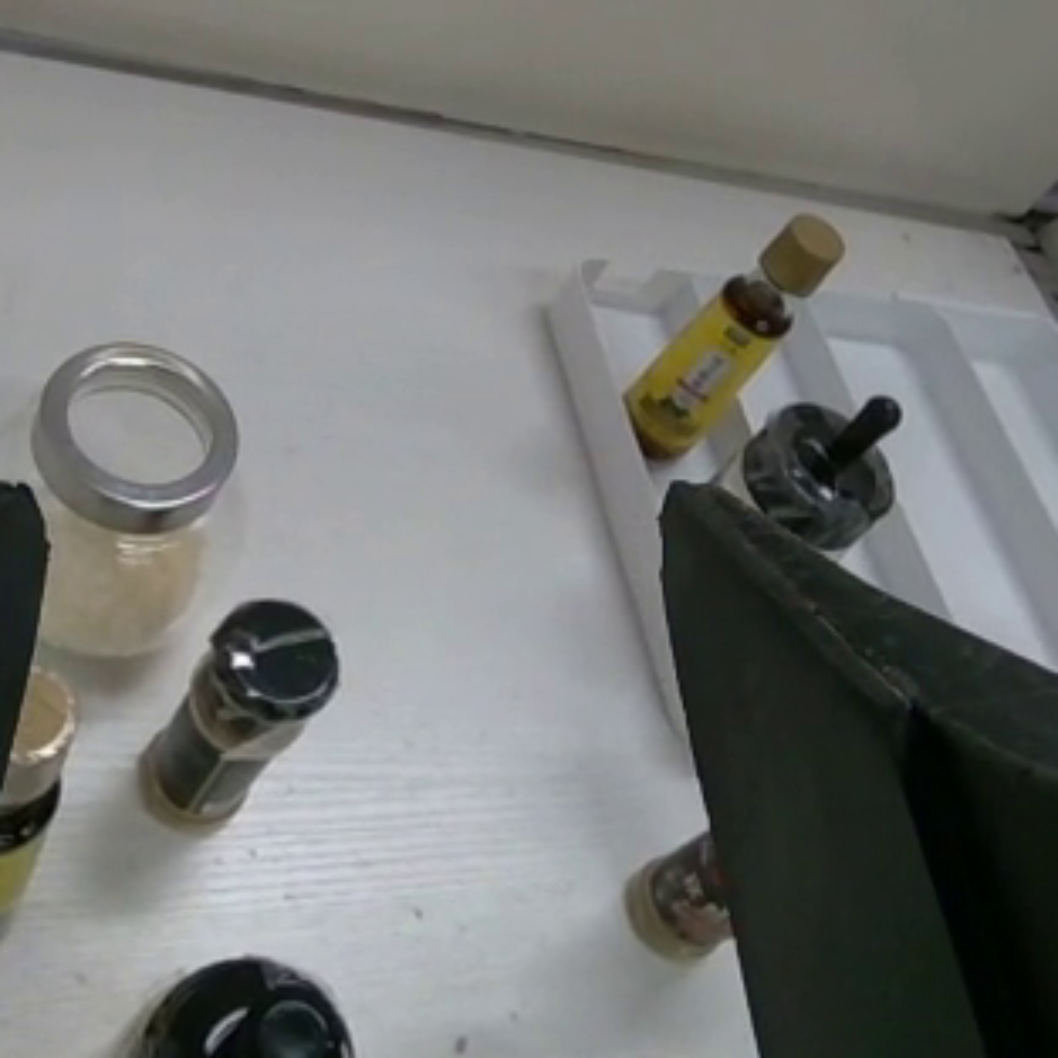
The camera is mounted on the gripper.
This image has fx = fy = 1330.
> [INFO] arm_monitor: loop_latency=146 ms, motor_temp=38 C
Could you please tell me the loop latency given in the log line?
146 ms
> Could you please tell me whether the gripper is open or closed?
The gripper is open, with its two dark fingers spread apart.
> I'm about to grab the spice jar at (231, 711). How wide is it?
about 3.7 centimeters
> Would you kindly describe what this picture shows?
Dark gripper fingers frame a white surface holding several small bottles and jars, with a white divided tray on the right that holds a yellow-labelled bottle and a clear-lidded jar.
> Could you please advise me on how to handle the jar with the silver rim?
Grip it gently around its sides and keep it upright, as it looks like glass and could break or spill.
